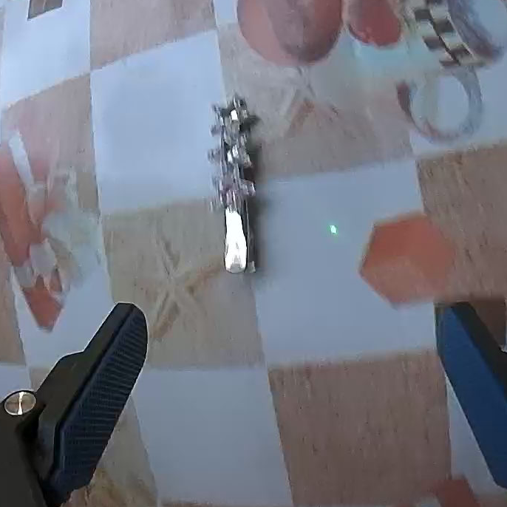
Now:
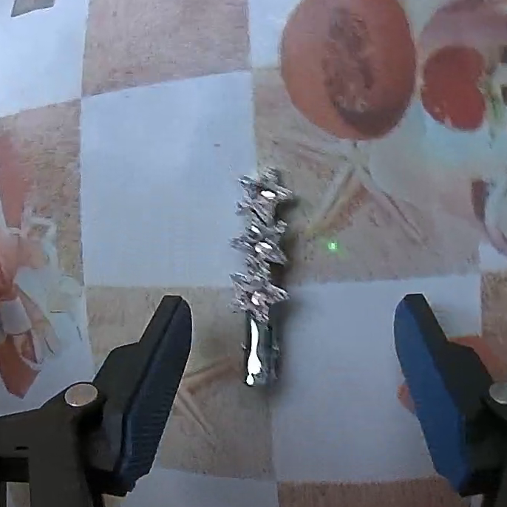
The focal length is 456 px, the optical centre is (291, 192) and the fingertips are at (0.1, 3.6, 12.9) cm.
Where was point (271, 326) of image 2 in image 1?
[246, 219]
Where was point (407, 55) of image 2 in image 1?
out of view
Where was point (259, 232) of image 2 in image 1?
[230, 143]
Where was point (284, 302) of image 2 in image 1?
[254, 197]
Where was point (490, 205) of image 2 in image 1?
[414, 102]
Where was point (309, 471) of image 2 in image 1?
[293, 354]
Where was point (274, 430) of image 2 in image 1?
[260, 314]
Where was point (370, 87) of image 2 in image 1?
[307, 26]
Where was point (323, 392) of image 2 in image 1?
[296, 274]
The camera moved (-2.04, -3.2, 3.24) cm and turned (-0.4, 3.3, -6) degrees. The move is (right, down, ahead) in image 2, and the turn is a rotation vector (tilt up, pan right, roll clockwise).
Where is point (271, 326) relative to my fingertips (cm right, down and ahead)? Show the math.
Match in image 1: (246, 219)
Lens distortion: small
Without the rotation = (246, 219) rotated by (0.4, -3.3, 6) degrees = (217, 210)
Shift in y = 210 - 326 = -116 px
Pixels from centre = 210 - 192 = 18 px
Depth = (focal length * move down - pixels from centre * move ahead) / shift = (456 * (-3.2) - 18 * 3.24) / (-116) = (-1459.2 - 58.32) / (-116) = -1517.52 / (-116) = 13.1 cm
Right of the camera ≈ -0.6 cm
Down from the camera ≈ 4.0 cm
Offset = (right, down, depth) - fingertips = (-0.6, 4.0, 13.1) - (0.1, 3.6, 12.9) = (-0.7, 0.4, 0.2) cm
Between the fingers? yes
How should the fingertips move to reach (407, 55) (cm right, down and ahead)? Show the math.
Match in image 1: out of view, so can't triangulate
Depth ≈ 13.1 cm
Right of the camera ≈ 3.5 cm
Down from the camera ≈ -4.1 cm
Offset = (right, down, depth) - fingertips = (3.5, -4.1, 13.1) - (0.1, 3.6, 12.9) = (3.4, -7.7, 0.2) cm
Between the fingers? no
